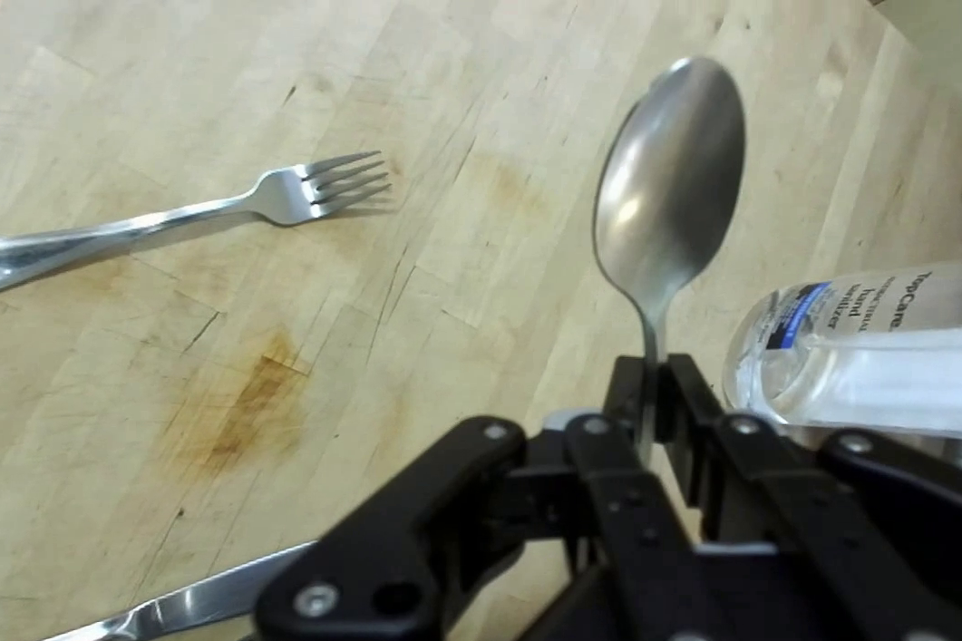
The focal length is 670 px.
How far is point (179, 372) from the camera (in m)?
0.299
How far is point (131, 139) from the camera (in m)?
0.296
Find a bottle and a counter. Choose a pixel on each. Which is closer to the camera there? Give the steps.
Bottle: pixel (927, 364), depth: about 32.9 cm
Counter: pixel (444, 81), depth: about 36.3 cm
Comparison: 32.9 < 36.3
Closer: bottle
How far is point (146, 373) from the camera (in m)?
0.293
